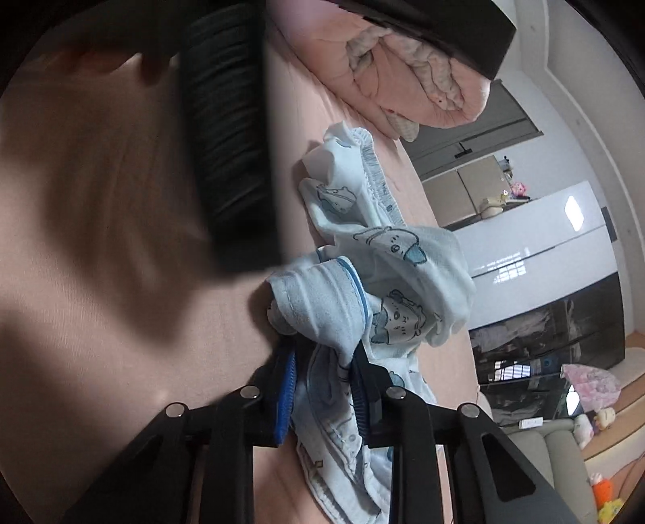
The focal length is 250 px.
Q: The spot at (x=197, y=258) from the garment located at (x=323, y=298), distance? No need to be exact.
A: Roughly 6 cm
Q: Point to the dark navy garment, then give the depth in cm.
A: This image doesn't seem to have a dark navy garment in it.
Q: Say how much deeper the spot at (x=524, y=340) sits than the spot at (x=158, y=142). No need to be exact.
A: Roughly 134 cm
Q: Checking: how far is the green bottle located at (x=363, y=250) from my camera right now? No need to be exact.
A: There isn't a green bottle in this view.
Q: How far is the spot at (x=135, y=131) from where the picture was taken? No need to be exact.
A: Roughly 8 cm
